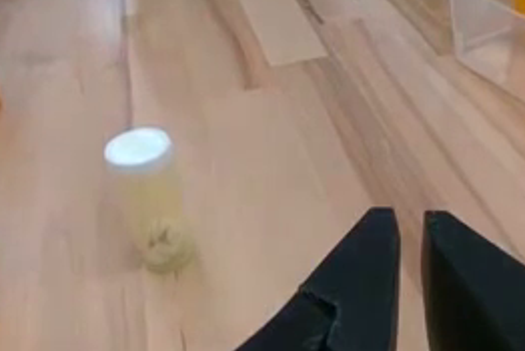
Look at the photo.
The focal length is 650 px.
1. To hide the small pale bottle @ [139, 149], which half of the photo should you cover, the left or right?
left
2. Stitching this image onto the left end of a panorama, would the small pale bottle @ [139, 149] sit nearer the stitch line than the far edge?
no
